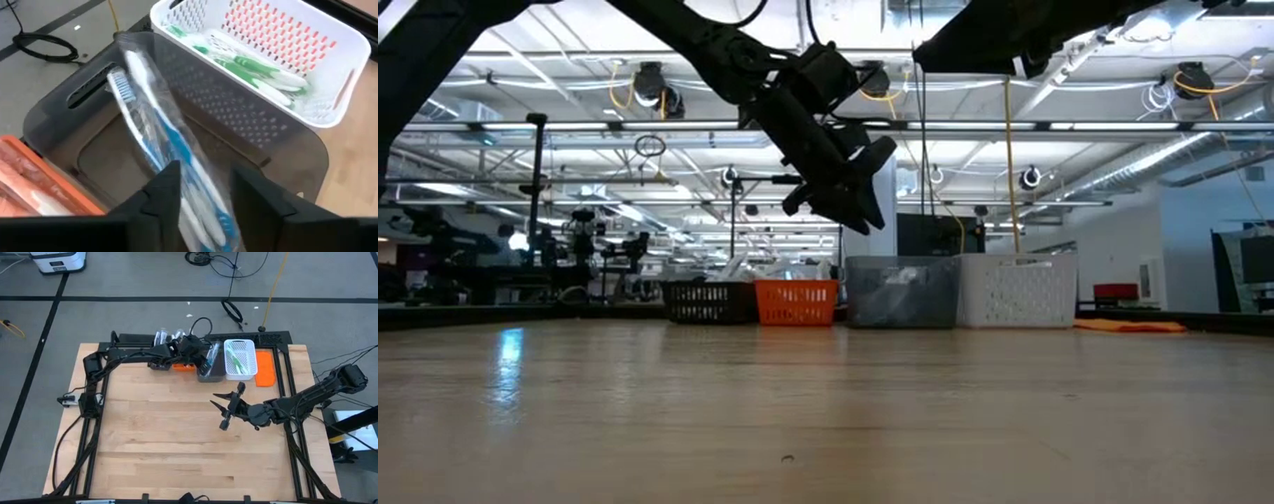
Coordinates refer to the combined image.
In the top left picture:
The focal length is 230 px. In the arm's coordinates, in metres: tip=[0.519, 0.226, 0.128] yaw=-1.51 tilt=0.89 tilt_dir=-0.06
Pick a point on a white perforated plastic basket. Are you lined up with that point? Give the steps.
White perforated plastic basket: pixel (335, 42)
Where the gripper would land if lowered straight down: (175, 214)
Gap right in the picture ≈ 0.170 m
Gap up in the picture ≈ 0.173 m
Picture right, in the arm's axes = (cos(yaw), sin(yaw)) = (cos(-1.51), sin(-1.51)) = (0.061, -0.998)
Picture up, in the arm's axes = (-sin(yaw), cos(yaw)) = (0.998, 0.061)
Move = gap right * picture right + gap up * picture up = 0.170 * (0.061, -0.998) + 0.173 * (0.998, 0.061) = (0.183, -0.159) m
Target = tip + move = (0.519, 0.226) + (0.183, -0.159) = (0.702, 0.067) m
Distance to move = sqrt(0.183^2 + (-0.159)^2) = 0.242 m
Lined up (within 0.02 m)? 0.242 >= 0.02, so no
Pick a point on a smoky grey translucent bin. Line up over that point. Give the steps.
Smoky grey translucent bin: pixel (237, 119)
Where the gripper would land if lowered straight down: (175, 214)
Gap right in the picture ≈ 0.059 m
Gap up in the picture ≈ 0.088 m
Picture right, in the arm's axes = (cos(yaw), sin(yaw)) = (cos(-1.51), sin(-1.51)) = (0.061, -0.998)
Picture up, in the arm's axes = (-sin(yaw), cos(yaw)) = (0.998, 0.061)
Move = gap right * picture right + gap up * picture up = 0.059 * (0.061, -0.998) + 0.088 * (0.998, 0.061) = (0.091, -0.054) m
Target = tip + move = (0.519, 0.226) + (0.091, -0.054) = (0.610, 0.172) m
Distance to move = sqrt(0.091^2 + (-0.054)^2) = 0.106 m
Lined up already (within 0.02 m)? 0.106 >= 0.02, so no
